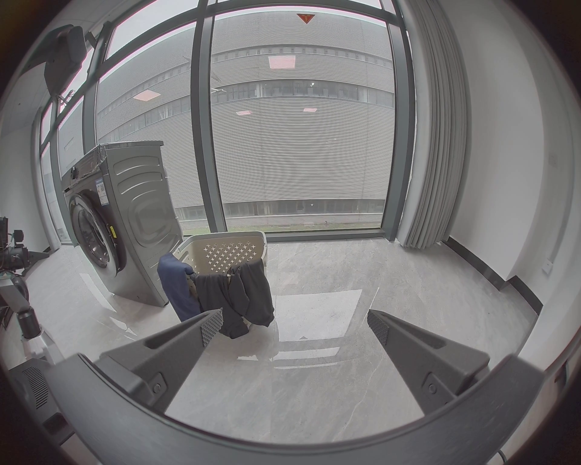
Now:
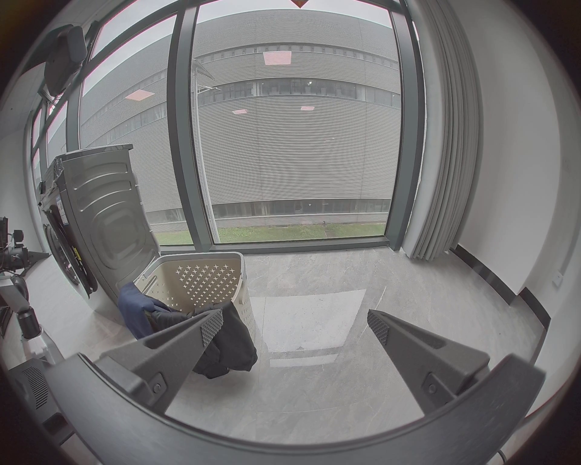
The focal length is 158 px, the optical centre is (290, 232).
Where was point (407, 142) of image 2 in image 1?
[399, 144]
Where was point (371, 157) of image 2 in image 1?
[367, 157]
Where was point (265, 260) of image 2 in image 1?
[275, 247]
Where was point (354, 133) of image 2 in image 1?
[353, 137]
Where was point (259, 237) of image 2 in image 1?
[269, 227]
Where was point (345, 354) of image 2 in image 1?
[346, 318]
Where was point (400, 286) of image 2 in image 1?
[393, 269]
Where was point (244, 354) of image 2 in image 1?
[266, 308]
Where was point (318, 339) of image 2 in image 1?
[323, 307]
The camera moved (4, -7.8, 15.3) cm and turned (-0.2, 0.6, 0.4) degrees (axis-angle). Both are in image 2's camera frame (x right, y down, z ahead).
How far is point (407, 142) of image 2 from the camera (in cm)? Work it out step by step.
Same point in image 1: (399, 144)
Lens distortion: too large to triangulate
Estimated depth ≈ 82.3 cm
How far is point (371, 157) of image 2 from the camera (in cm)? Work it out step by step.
Same point in image 1: (367, 157)
Lens distortion: too large to triangulate
Estimated depth ≈ 94.1 cm
